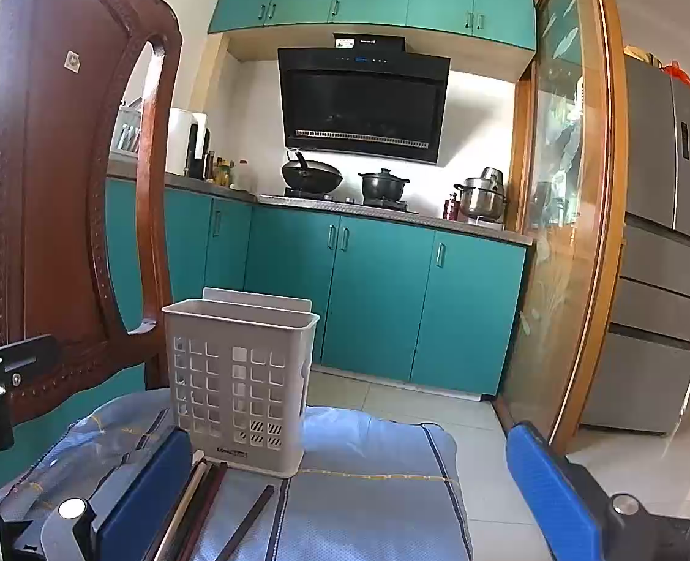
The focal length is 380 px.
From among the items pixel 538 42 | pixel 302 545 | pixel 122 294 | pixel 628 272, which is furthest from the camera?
pixel 538 42

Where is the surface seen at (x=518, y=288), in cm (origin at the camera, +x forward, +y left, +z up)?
(155.4, -76.7, -2.1)

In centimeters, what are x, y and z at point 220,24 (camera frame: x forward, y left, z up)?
(173.7, 71.7, 150.3)

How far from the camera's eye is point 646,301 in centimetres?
129.2

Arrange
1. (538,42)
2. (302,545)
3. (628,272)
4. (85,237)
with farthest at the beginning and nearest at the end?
1. (538,42)
2. (628,272)
3. (85,237)
4. (302,545)

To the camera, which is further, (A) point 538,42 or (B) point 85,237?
(A) point 538,42

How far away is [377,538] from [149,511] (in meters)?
0.247

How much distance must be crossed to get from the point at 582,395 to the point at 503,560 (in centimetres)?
67.1

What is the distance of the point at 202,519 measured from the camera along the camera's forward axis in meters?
0.249

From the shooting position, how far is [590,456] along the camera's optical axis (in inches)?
45.84

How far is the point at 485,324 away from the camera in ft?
5.226

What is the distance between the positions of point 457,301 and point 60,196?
1.535 metres

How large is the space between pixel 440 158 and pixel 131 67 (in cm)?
192.1

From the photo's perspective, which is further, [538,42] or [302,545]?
[538,42]

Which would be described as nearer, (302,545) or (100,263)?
(302,545)

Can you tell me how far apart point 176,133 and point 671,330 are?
223.7 centimetres

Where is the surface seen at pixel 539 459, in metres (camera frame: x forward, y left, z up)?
(0.086, -0.054, -0.048)

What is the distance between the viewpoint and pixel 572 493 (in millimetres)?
68

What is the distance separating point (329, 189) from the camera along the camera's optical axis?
6.251 ft

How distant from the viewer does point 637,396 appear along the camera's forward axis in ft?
4.311

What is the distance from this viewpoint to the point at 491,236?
1555 millimetres

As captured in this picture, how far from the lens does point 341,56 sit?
5.652 feet

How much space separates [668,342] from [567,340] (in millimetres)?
893
